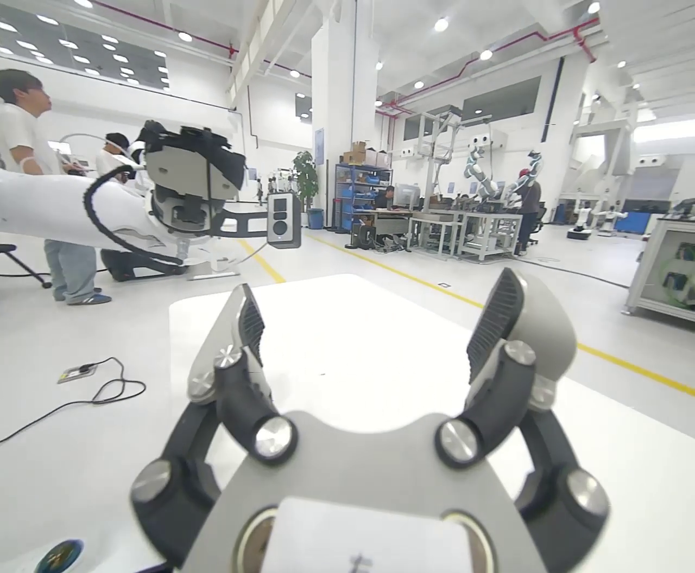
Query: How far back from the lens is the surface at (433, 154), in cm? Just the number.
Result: 443.7
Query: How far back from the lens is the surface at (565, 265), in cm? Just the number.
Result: 395.7
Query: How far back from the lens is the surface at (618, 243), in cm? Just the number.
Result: 525.7
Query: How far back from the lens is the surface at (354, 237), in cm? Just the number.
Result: 449.4
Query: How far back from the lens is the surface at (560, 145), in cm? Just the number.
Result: 506.8
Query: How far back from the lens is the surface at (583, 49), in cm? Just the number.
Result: 445.3
